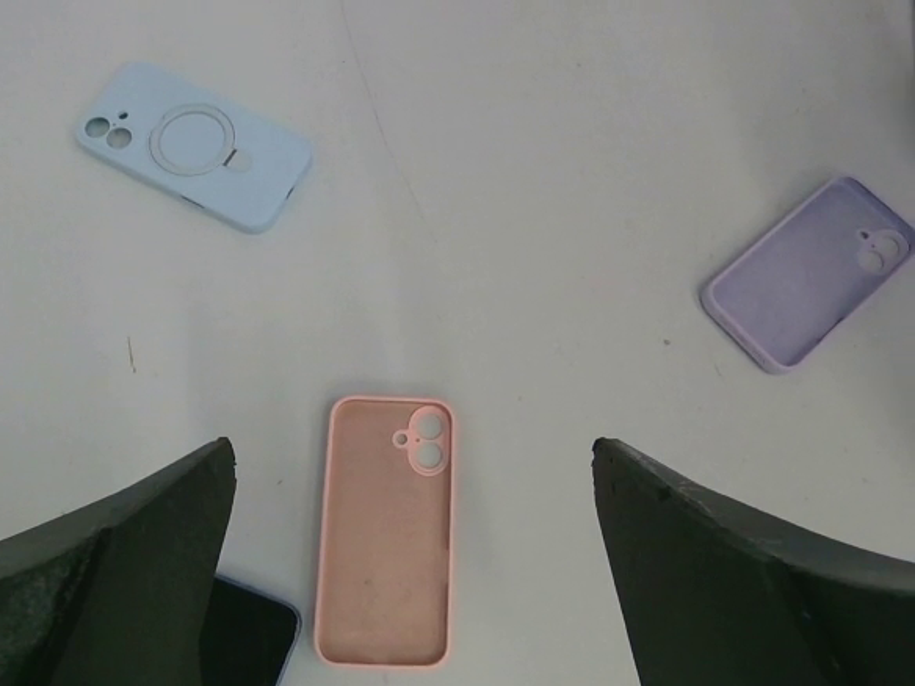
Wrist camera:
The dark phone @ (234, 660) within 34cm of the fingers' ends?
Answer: yes
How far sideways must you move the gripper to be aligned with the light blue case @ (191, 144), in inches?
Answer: Close to 5.9in left.
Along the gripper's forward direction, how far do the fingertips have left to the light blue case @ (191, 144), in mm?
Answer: Approx. 299mm.
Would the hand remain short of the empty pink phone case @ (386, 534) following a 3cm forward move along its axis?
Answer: yes
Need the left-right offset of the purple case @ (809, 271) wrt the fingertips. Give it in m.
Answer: That's 0.263m right.
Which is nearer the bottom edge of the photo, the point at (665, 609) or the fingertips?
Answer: The point at (665, 609) is closer to the bottom edge than the fingertips.
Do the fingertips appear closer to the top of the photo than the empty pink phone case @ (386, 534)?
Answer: Yes.
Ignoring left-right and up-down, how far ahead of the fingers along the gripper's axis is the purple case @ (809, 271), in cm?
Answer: Still 23.1cm.
